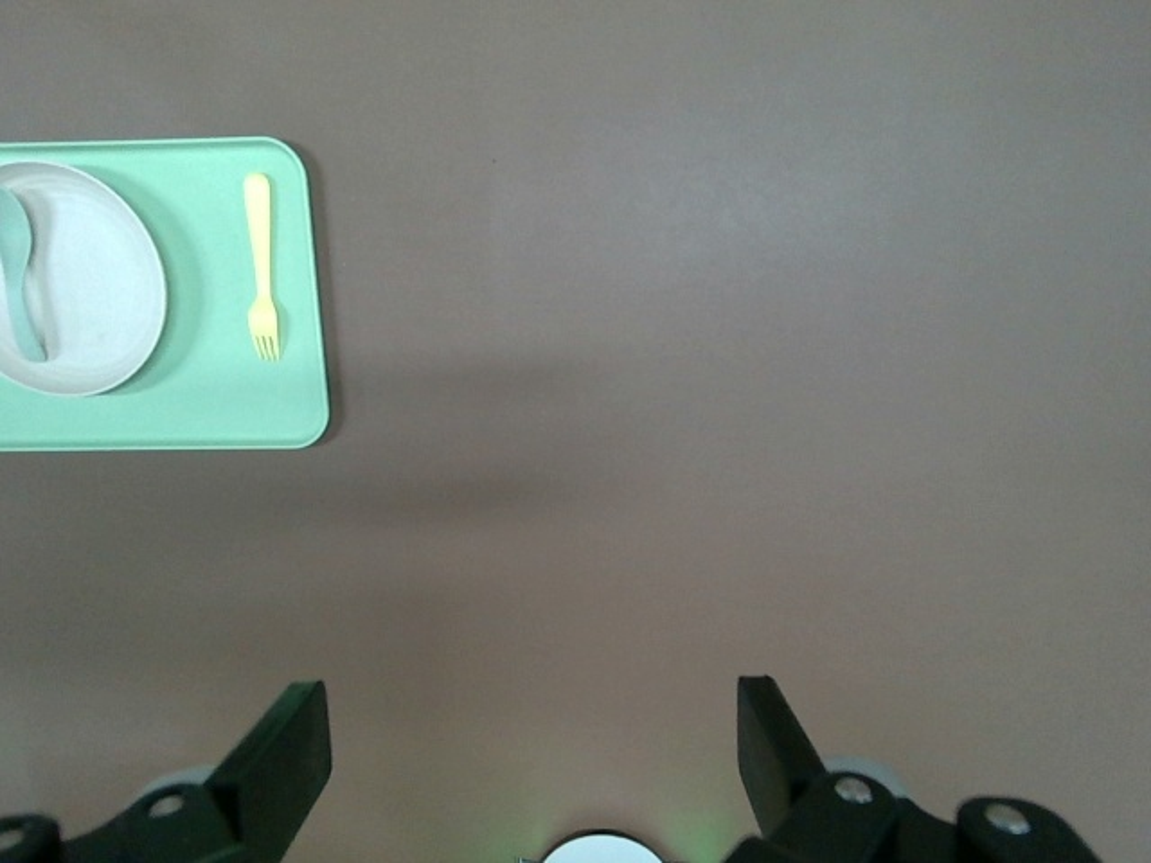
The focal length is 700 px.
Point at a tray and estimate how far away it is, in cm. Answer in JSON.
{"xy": [218, 414], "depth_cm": 63.1}
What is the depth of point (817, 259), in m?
0.578
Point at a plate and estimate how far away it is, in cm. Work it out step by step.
Pixel: (90, 290)
Edges: (83, 171), (83, 396)
Span in the image = 396 - 171 = 225 px
True span ≈ 19.3 cm
Depth = focal length * true span / span in the image = 700 * 19.3 / 225 = 60.0 cm
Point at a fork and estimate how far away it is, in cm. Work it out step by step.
Pixel: (263, 261)
Edges: (254, 173), (266, 359)
Span in the image = sqrt((266 - 254)^2 + (359 - 173)^2) = 186 px
True span ≈ 15.7 cm
Depth = focal length * true span / span in the image = 700 * 15.7 / 186 = 59.1 cm
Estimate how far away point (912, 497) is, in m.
0.619
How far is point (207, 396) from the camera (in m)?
0.627
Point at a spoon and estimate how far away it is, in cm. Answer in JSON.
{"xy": [17, 266], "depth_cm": 59.2}
